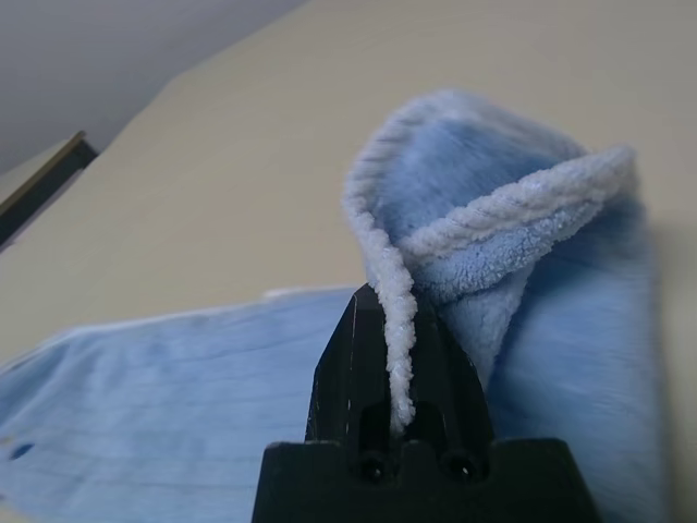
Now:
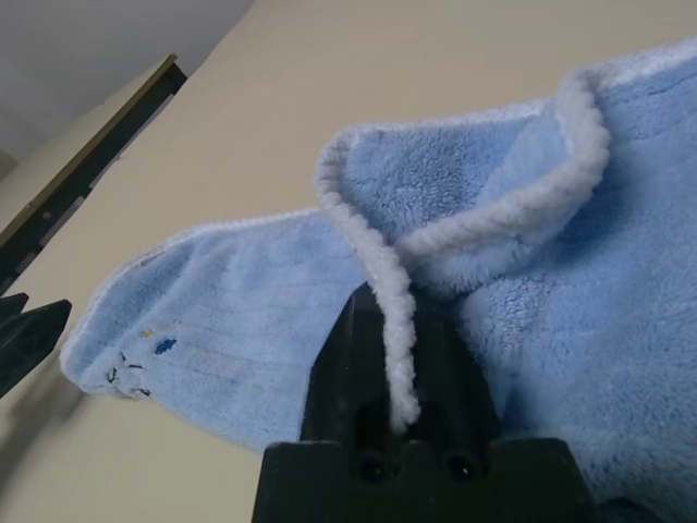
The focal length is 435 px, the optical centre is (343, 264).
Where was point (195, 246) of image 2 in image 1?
[69, 348]
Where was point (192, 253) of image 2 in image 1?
[65, 354]
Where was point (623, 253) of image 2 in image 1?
hidden
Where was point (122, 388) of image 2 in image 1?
out of view
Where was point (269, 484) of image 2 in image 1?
on the gripper
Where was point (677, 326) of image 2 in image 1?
hidden
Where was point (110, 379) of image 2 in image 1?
out of view
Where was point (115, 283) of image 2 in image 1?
out of view
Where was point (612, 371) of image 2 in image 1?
hidden
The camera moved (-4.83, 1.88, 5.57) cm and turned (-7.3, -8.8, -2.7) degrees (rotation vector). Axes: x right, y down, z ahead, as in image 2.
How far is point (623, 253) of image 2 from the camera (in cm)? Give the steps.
In image 1: hidden, so can't triangulate
Depth ≈ 11.2 cm
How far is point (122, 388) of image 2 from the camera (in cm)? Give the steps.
In image 1: out of view, so can't triangulate
Depth ≈ 20.5 cm
